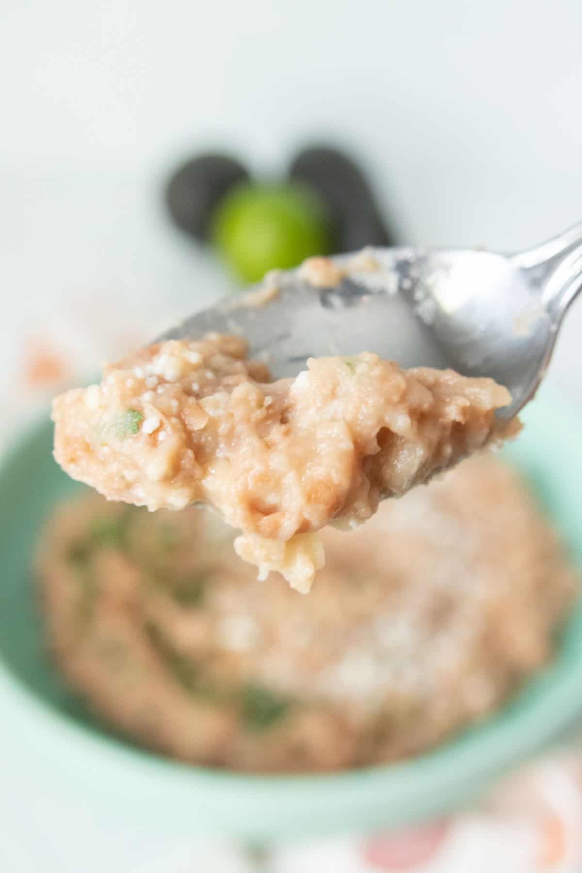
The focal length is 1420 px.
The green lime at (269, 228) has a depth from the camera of six hundred eleven millimetres.
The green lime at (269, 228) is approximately fifty-two millimetres in width.
